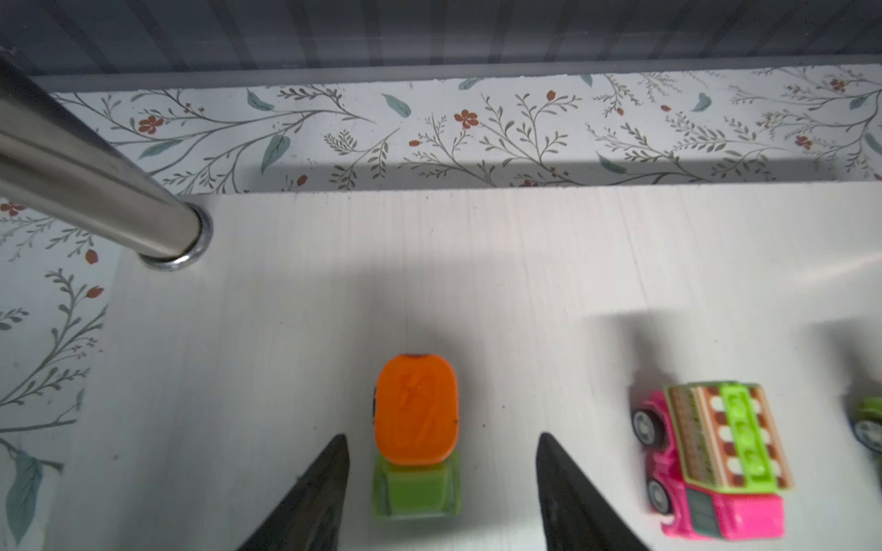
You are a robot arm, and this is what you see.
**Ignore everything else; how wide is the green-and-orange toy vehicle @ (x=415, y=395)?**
Around 2.4 centimeters.

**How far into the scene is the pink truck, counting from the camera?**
Around 9.4 centimeters.

